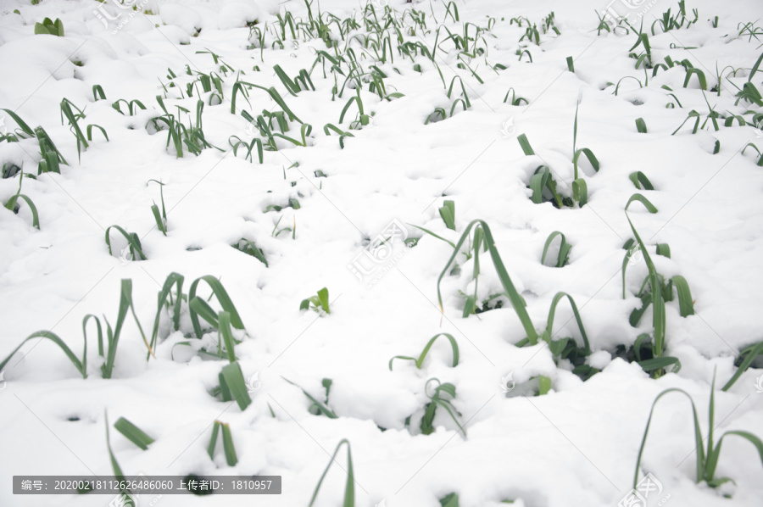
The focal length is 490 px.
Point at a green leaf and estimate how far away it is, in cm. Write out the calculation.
Position in the image: (236, 385)
Opposite edges: (227, 364), (245, 409)
Size in pixels = sqrt((245 - 227)**2 + (409 - 364)**2) = 48 px
Real size ~ 6.9 cm
Depth = focal length * real size / size in pixels = 490 * 6.9 / 48 = 70.4 cm
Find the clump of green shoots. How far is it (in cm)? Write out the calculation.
Position in the image: (654, 298)
Opposite edges: (639, 193), (661, 373)
Size in pixels = sqrt((661 - 639)**2 + (373 - 193)**2) = 181 px
Real size ~ 28.2 cm
Depth = focal length * real size / size in pixels = 490 * 28.2 / 181 = 76.3 cm
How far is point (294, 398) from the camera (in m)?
0.746
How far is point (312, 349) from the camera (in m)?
0.848
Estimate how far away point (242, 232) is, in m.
1.095
